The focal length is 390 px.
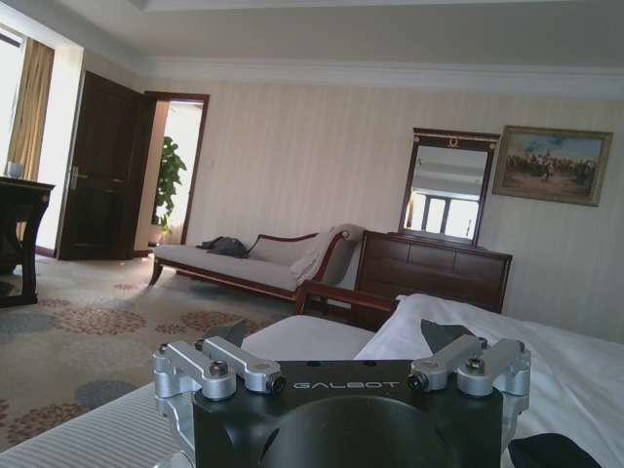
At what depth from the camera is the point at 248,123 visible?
420.7 centimetres

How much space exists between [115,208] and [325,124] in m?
2.676

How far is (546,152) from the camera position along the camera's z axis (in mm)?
3272

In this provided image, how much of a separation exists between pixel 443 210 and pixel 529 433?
3125 millimetres

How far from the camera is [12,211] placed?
8.544 feet

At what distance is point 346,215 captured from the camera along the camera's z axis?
150.82 inches

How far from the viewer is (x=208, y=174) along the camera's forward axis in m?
4.352

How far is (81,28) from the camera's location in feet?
12.743

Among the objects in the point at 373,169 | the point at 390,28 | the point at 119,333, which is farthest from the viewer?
the point at 373,169

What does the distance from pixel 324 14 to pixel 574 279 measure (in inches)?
116.83

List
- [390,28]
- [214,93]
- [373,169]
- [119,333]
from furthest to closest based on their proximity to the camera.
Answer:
[214,93] > [373,169] > [390,28] > [119,333]

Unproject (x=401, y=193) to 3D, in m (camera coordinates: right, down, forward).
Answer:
(0.829, -0.438, 3.667)

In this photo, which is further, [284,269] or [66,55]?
[66,55]

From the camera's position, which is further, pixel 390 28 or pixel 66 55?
pixel 66 55

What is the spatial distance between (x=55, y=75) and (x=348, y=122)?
10.406 feet

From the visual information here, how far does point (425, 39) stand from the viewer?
10.211 ft

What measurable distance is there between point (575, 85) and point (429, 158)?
1306 millimetres

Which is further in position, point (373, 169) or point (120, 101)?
point (120, 101)

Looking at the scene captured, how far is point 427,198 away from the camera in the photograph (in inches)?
139.93

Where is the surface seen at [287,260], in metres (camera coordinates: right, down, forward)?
(-0.271, 0.215, 3.889)

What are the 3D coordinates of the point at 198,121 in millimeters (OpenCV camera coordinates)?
(-1442, -1474, 4783)

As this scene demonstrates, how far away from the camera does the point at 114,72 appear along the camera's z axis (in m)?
4.343

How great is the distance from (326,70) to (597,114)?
2.436 metres
